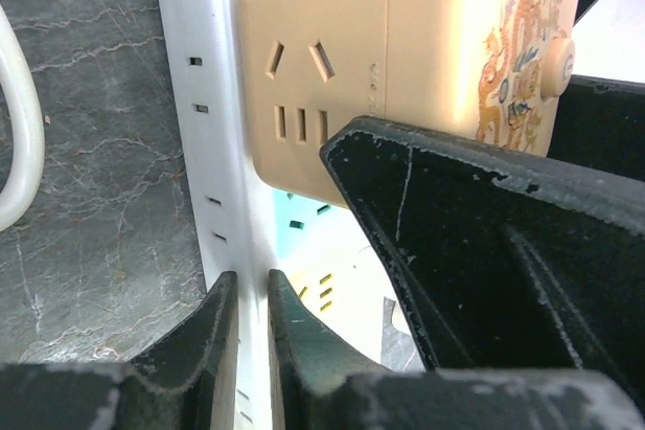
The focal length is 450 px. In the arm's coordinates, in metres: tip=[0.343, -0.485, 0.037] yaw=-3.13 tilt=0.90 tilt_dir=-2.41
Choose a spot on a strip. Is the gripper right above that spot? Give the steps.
Strip: pixel (209, 131)
Where the gripper would land: (203, 259)
Offset right in the picture: about -0.009 m
Offset up in the picture: about 0.049 m
Picture right, in the arm's axes = (cos(yaw), sin(yaw)) = (cos(-3.13), sin(-3.13)) = (-1.000, -0.012)
Picture up, in the arm's axes = (-sin(yaw), cos(yaw)) = (0.012, -1.000)
Move = offset right * picture right + offset up * picture up = -0.009 * (-1.000, -0.012) + 0.049 * (0.012, -1.000) = (0.010, -0.049) m
New position = tip + move = (0.343, -0.485) + (0.010, -0.049) = (0.353, -0.534) m
Length of the move = sqrt(0.010^2 + (-0.049)^2) = 0.050 m
Lined up (within 0.02 m)? 0.050 >= 0.02, so no
